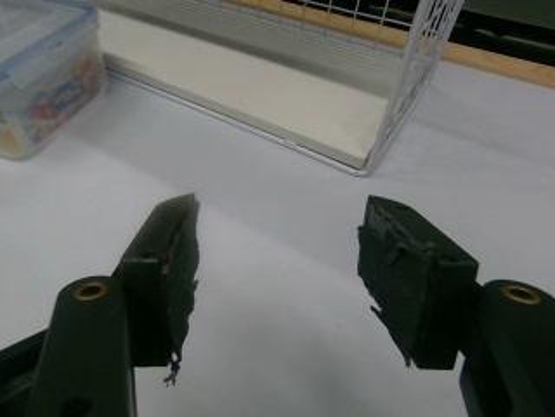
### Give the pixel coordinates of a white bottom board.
(248, 96)

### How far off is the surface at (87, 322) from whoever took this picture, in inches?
The z-distance from the camera to the surface at (87, 322) is 2.4 inches.

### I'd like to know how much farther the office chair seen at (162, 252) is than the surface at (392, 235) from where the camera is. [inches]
I can't tell, because I don't see any office chair.

